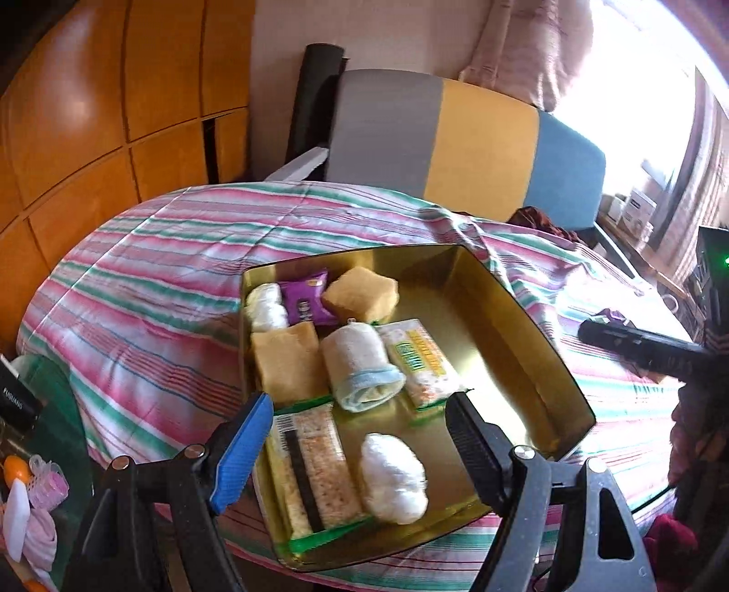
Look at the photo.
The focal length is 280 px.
> Check whether the distance from the camera to the surface at (319, 365) exceeds 9.2 centimetres. Write 1 for yes and 0 for no.
1
> The striped bedspread at (151, 283) nearer to the lens than the rolled towel at (360, 364)? Write 1 for yes and 0 for no.
0
> What is the distance between the camera and the surface at (305, 204)? A rough figure will do.
approx. 49 centimetres
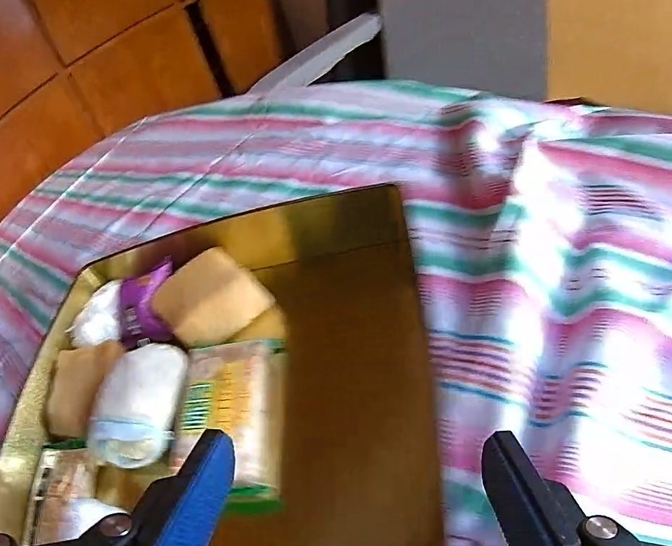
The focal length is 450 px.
> Check whether the distance from the camera to the surface at (636, 437) exceeds 35 centimetres. Write 1 for yes and 0 for no.
0
> The surface at (387, 346) nearer to the lens than the surface at (347, 259)? Write 1 for yes and 0 for no.
1
> What is the distance between the camera and the surface at (433, 529)? A rough figure will do.
approx. 18 centimetres
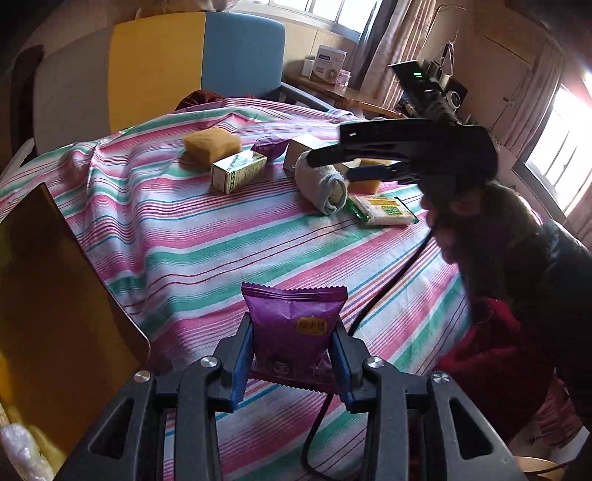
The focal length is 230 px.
> Check whether the distance from the camera to the pink-and-green striped tablecloth at (207, 244) exceeds 9 centimetres. Write 1 for yes and 0 for no.
1
> The surface at (393, 380) nearer to the lens than the surface at (476, 265)? Write 1 for yes and 0 for no.
1
> What is the distance between the camera and the surface at (204, 303)? A rough figure will do.
approx. 16 centimetres
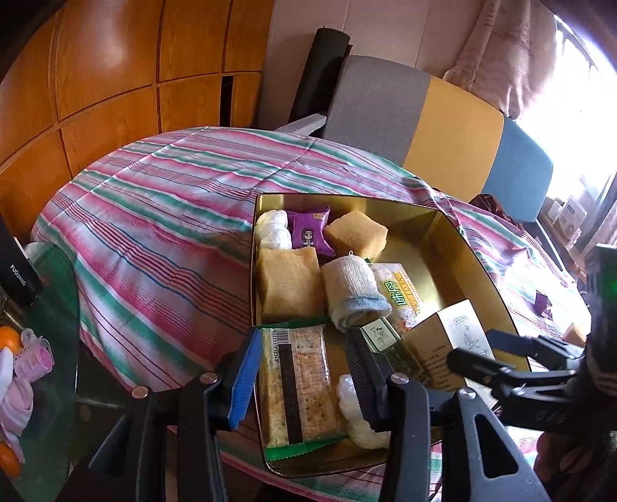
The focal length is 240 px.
> Check whether the distance from the camera to the cracker pack at (297, 382) exceeds 30 centimetres. Write 1 for yes and 0 for no.
0
> The surface at (317, 234) nearer to the lens than the surface at (230, 392)? Write 1 for yes and 0 for no.
0
> What is the distance between the camera and the surface at (496, 314)? A rough figure will do.
approx. 21 centimetres
